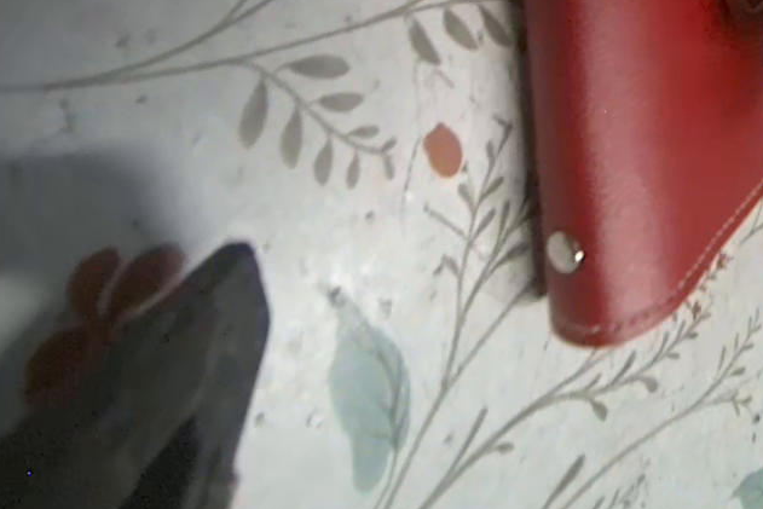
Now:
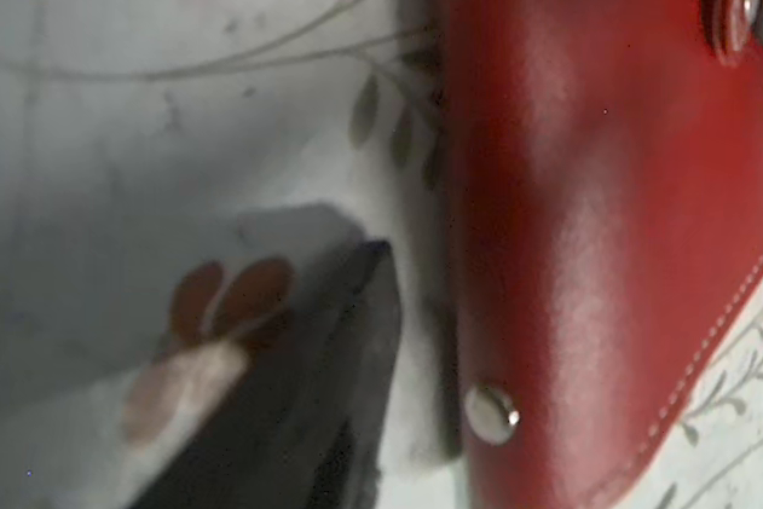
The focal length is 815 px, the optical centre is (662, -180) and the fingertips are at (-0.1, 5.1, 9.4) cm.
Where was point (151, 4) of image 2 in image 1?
[46, 23]
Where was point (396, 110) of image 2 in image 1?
[285, 112]
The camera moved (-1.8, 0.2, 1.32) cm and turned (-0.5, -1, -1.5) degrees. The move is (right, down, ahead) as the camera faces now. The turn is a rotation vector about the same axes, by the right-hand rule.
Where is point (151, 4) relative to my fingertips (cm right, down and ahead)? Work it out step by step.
In image 1: (46, 23)
Lens distortion: small
Corrected for the turn = (46, 23) rotated by (0.5, 1, 1.5) degrees = (64, -3)
Parallax in x = 64 - 151 = -87 px
Pixels from centre = 64 - 662 = -598 px
Depth = (focal length * move right - pixels from centre * move ahead) / parallax = (815 * (-1.8) - (-598) * 1.32) / (-87) = (-1467 - (-789.36)) / (-87) = -677.64 / (-87) = 7.8 cm
Right of the camera = (x - centre x) * depth / focal length = (151 - 662) * 7.8 / 815 = -4.9 cm
Down from the camera = (y - centre y) * depth / focal length = (4 - (-180)) * 7.8 / 815 = 1.8 cm
Offset = (right, down, depth) - fingertips = (-4.9, 1.8, 7.8) - (-0.1, 5.1, 9.4) = (-4.8, -3.3, -1.6) cm
Between the fingers? no
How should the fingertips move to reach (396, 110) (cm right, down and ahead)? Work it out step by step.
In image 1: (285, 112)
Lens distortion: small
Corrected for the turn = (285, 112) rotated by (0.5, 1, 1.5) degrees = (296, 92)
Parallax in x = 296 - 396 = -100 px
Pixels from centre = 296 - 662 = -366 px
Depth = (focal length * move right - pixels from centre * move ahead) / parallax = (815 * (-1.8) - (-366) * 1.32) / (-100) = (-1467 - (-483.12)) / (-100) = -983.88 / (-100) = 9.8 cm
Right of the camera ≈ -3.2 cm
Down from the camera ≈ 3.3 cm
Offset = (right, down, depth) - fingertips = (-3.2, 3.3, 9.8) - (-0.1, 5.1, 9.4) = (-3.1, -1.8, 0.4) cm
Between the fingers? maybe
